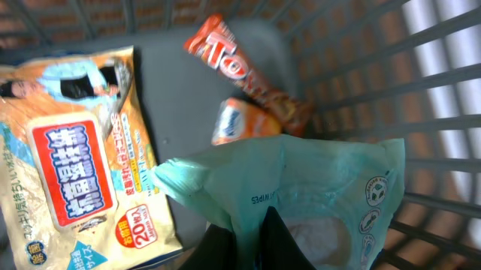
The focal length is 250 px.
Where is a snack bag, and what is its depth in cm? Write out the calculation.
Pixel: (213, 45)
Edge pixels: (199, 29), (308, 120)
Span in the image = √((308 - 199)² + (120 - 29)²) = 142 px
Actual span ≈ 16.5 cm
Depth = focal length · actual span / span in the image = 250 · 16.5 / 142 = 29.0 cm
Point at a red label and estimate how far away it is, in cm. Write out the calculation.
Pixel: (69, 149)
Edge pixels: (62, 125), (88, 216)
Span in the image = √((88 - 62)² + (216 - 125)²) = 95 px
Actual span ≈ 8.2 cm
Depth = focal length · actual span / span in the image = 250 · 8.2 / 95 = 21.6 cm
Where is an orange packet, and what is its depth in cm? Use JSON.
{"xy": [244, 122], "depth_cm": 26.8}
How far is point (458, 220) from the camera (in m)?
0.18
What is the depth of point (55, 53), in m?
0.22
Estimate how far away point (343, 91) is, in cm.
26.6
